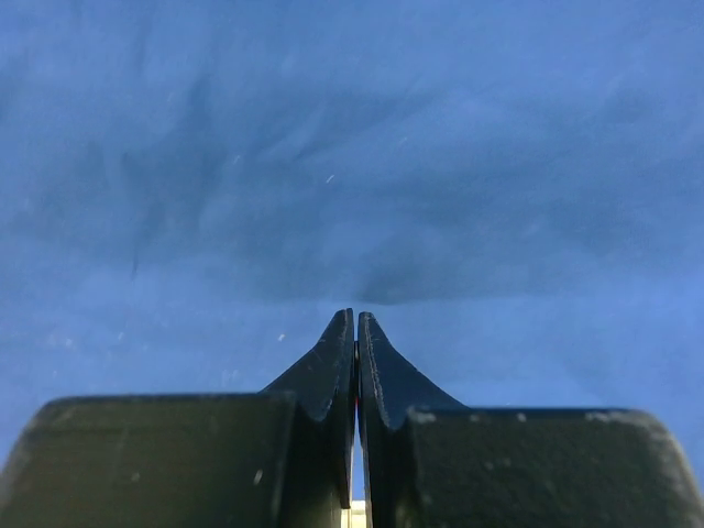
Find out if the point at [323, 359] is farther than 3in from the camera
yes
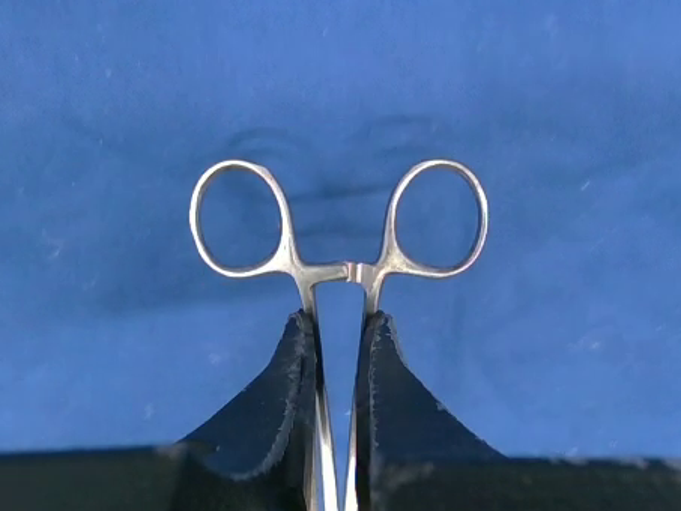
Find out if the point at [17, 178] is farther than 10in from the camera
no
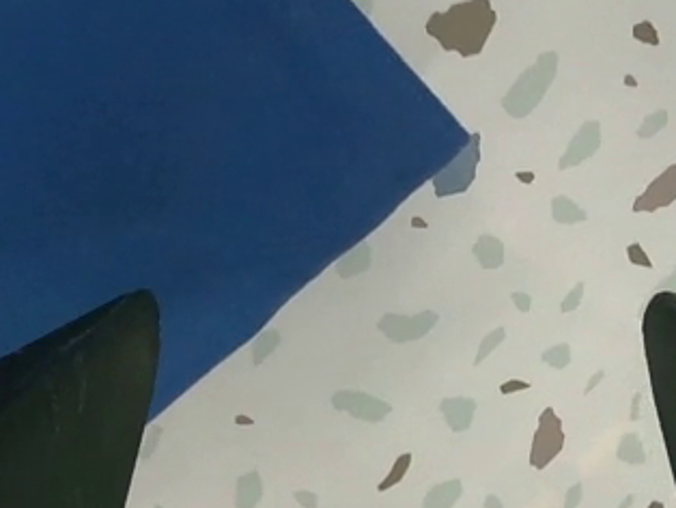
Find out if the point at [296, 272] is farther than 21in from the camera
no
